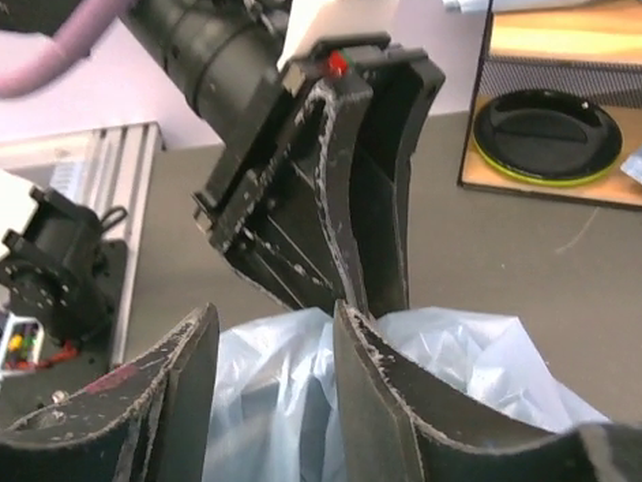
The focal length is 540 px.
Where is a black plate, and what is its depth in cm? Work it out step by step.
Position in the image: (539, 135)
Edges: (475, 137), (620, 137)
Apparent span = 620 - 475 = 145 px
Actual span ≈ 14.5 cm
Depth = focal length × actual span / apparent span = 540 × 14.5 / 145 = 54.0 cm
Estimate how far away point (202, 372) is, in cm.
11.7
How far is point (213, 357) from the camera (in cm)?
13.5
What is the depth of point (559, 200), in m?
0.56
